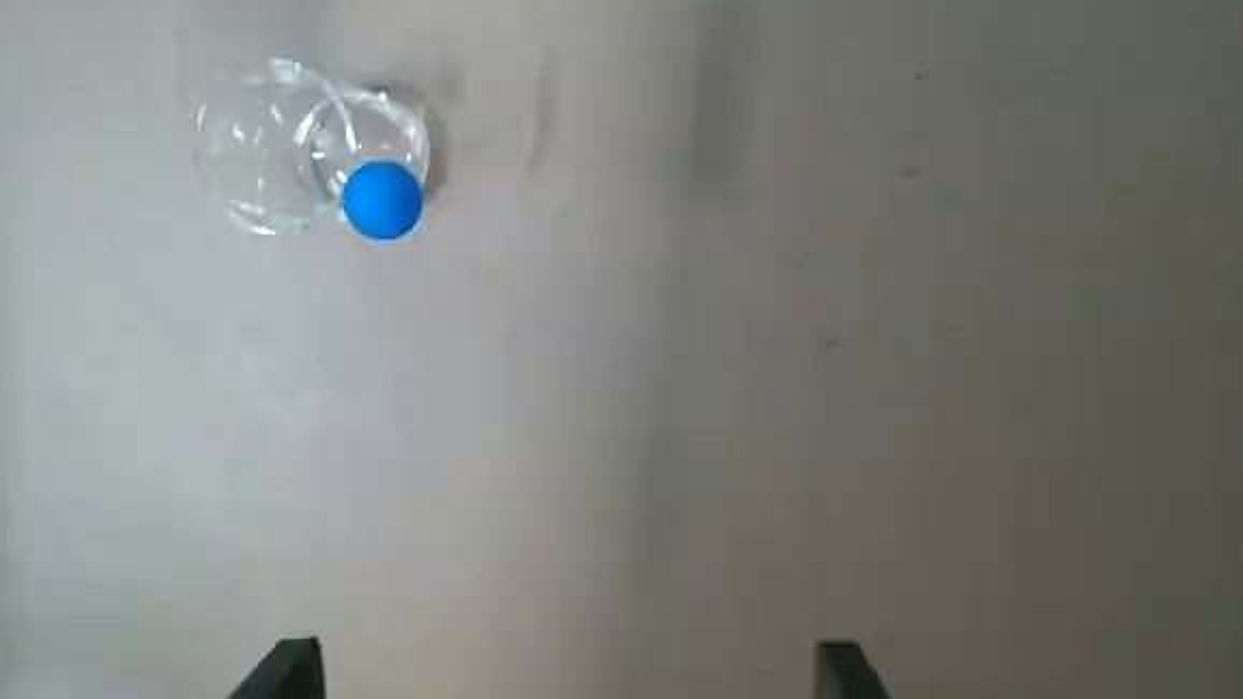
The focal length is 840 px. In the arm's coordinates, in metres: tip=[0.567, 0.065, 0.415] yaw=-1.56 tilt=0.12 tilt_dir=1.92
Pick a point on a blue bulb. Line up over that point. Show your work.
Blue bulb: pixel (396, 198)
Spot straight below the gripper: (683, 344)
Offset right in the image ≈ -0.139 m
Offset up in the image ≈ 0.095 m
Image right, in the arm's axes = (cos(yaw), sin(yaw)) = (cos(-1.56), sin(-1.56)) = (0.011, -1.000)
Image up, in the arm's axes = (-sin(yaw), cos(yaw)) = (1.000, 0.011)
Move = offset right × image right + offset up × image up = -0.139 × (0.011, -1.000) + 0.095 × (1.000, 0.011) = (0.093, 0.140) m
Goal = tip + move = (0.567, 0.065) + (0.093, 0.140) = (0.660, 0.205) m
Distance to move = √(0.093² + 0.140²) = 0.168 m
Lined up before the move (within 0.02 m)? 0.168 ≥ 0.02, so no
